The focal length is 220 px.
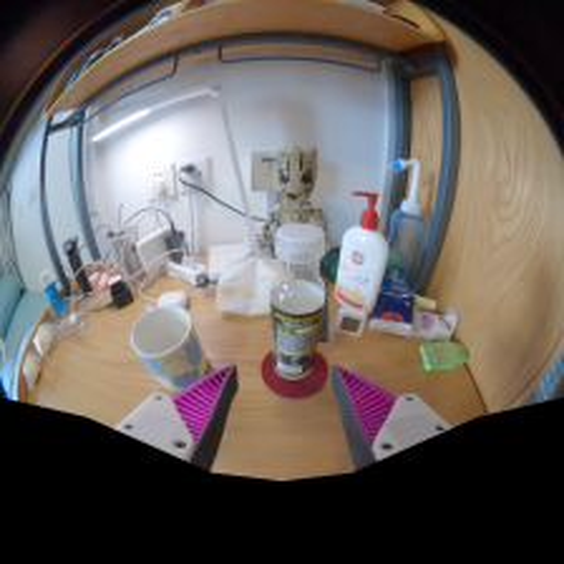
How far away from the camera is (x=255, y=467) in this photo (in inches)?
7.00

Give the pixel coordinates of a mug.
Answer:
(169, 343)

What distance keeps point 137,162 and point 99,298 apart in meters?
0.371

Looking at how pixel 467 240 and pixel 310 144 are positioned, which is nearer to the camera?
pixel 467 240

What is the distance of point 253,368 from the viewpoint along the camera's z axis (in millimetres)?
290

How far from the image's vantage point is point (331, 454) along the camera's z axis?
186 mm

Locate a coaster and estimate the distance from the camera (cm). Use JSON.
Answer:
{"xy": [295, 378], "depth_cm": 27.2}

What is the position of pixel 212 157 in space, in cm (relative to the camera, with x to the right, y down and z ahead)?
(-16.7, -29.2, 44.2)

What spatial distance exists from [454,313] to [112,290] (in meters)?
0.698

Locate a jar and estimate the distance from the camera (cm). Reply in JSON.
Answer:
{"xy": [298, 326], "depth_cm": 20.9}

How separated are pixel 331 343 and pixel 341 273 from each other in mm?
117

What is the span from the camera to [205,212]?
0.524 meters

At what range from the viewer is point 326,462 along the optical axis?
0.178 metres

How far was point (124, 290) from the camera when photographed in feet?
1.288

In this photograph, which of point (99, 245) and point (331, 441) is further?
point (99, 245)

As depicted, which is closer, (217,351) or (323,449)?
(323,449)

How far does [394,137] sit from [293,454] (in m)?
0.610

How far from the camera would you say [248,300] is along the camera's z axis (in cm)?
37.4

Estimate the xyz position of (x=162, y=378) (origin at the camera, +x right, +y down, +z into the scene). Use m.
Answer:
(-0.149, 0.121, 0.221)

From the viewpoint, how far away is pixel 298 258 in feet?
0.595
